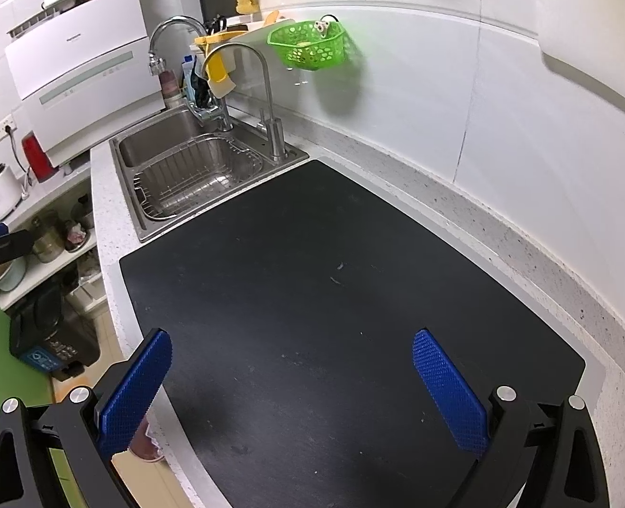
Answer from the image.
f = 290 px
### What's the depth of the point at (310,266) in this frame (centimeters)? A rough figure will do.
Roughly 42 cm.

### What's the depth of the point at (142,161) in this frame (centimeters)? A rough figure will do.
Roughly 98 cm.

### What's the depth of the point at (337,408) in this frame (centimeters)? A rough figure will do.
Roughly 28 cm.

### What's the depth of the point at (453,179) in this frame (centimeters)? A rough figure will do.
Roughly 43 cm.

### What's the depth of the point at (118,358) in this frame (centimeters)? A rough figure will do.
Roughly 114 cm.

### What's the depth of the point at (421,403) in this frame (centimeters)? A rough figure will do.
Roughly 28 cm.

